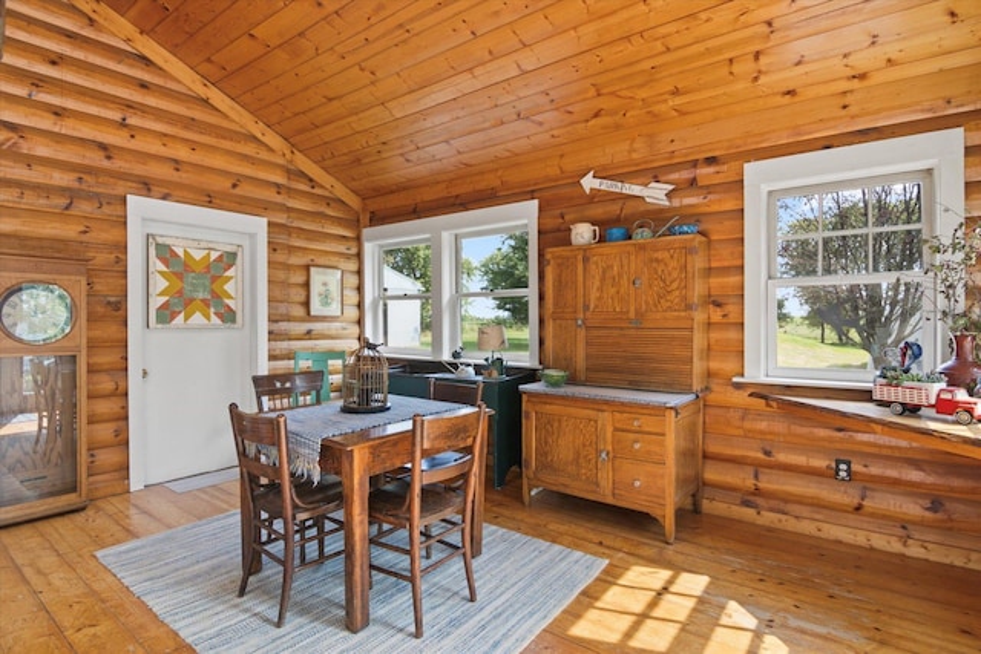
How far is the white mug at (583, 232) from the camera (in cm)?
378.4
